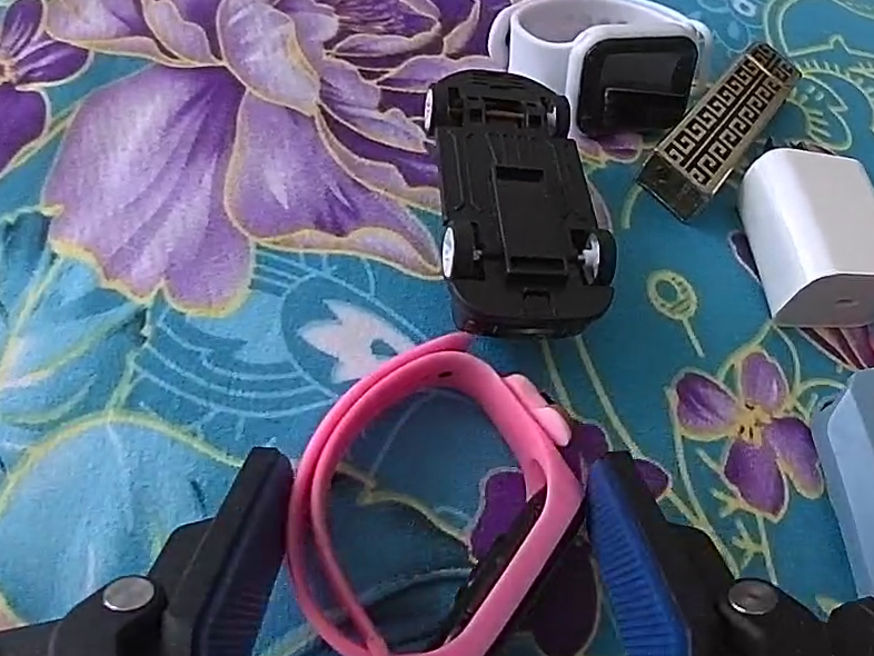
The turquoise floral cloth seen at x=52, y=195, when compared with the black toy car in the photo, sits on the left.
Considering only the image's vertical axis, the way the turquoise floral cloth seen at x=52, y=195 lies from the pink watch is up.
If the robot picked up the turquoise floral cloth seen at x=52, y=195, it would carry it to the pink watch by moving it to the right in the frame.
For the black toy car versus the pink watch in the camera frame, the vertical direction is up.
